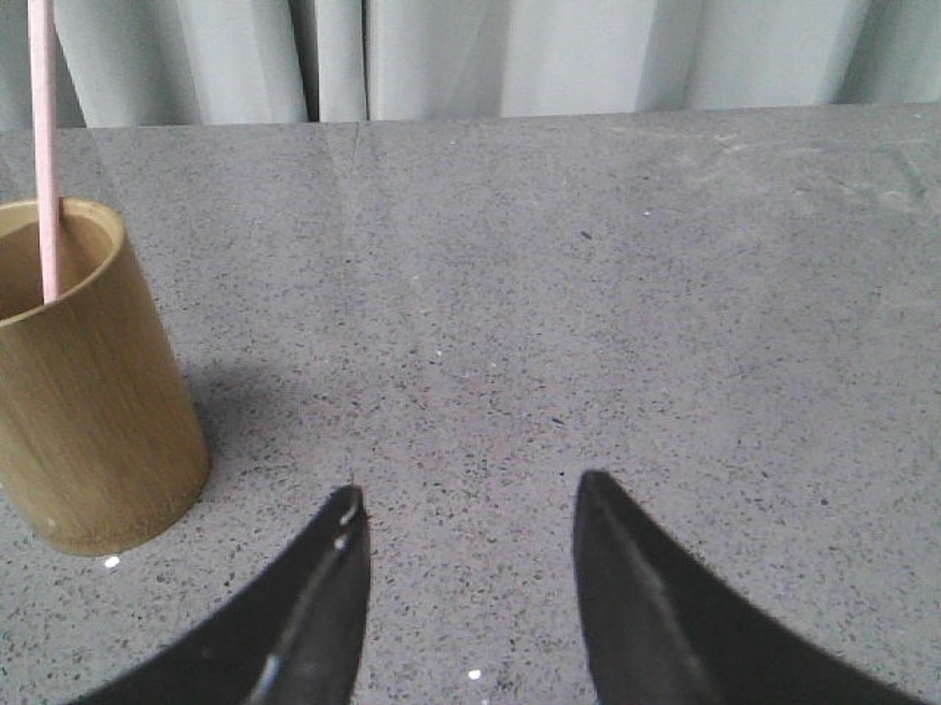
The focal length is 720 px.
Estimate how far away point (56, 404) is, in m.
0.250
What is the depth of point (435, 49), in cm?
60.4
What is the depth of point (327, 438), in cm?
35.9
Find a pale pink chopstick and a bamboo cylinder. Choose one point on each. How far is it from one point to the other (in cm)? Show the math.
Pale pink chopstick: pixel (50, 194), depth ≈ 27.8 cm
Bamboo cylinder: pixel (103, 447), depth ≈ 27.1 cm
Offset in the image plane ≈ 9.8 cm
Depth offset = 27.8 - 27.1 = 0.7 cm
Total distance = sqrt(offset in the image plane^2 + depth offset^2) = sqrt(9.8^2 + 0.7^2) = 9.8 cm
